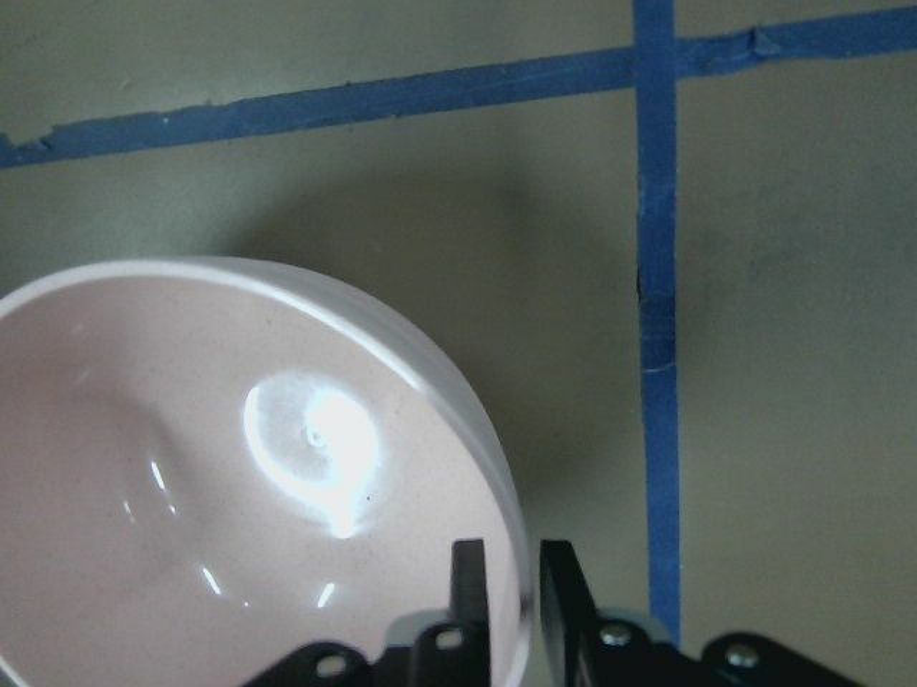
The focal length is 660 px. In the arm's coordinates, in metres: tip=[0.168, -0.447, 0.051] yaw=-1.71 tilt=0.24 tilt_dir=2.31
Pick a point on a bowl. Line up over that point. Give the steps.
Bowl: pixel (250, 464)
Spot straight below the gripper: (511, 587)
Error right in the picture: about -0.082 m
Error up in the picture: about 0.012 m
Picture right, in the arm's axes = (cos(yaw), sin(yaw)) = (cos(-1.71), sin(-1.71)) = (-0.139, -0.990)
Picture up, in the arm's axes = (-sin(yaw), cos(yaw)) = (0.990, -0.139)
Move = error right * picture right + error up * picture up = -0.082 * (-0.139, -0.990) + 0.012 * (0.990, -0.139) = (0.023, 0.080) m
New position = tip + move = (0.168, -0.447) + (0.023, 0.080) = (0.191, -0.367) m
Length of the move = sqrt(0.023^2 + 0.080^2) = 0.083 m
Already lined up (within 0.02 m)? 0.083 >= 0.02, so no
